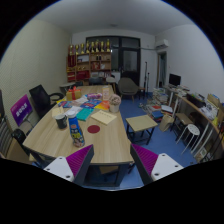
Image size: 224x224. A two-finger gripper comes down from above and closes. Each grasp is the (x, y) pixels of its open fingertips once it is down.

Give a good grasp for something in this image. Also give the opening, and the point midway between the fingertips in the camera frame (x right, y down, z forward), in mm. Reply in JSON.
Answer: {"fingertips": [[67, 122], [77, 114]], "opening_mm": 80, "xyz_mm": [-201, 34, 406]}

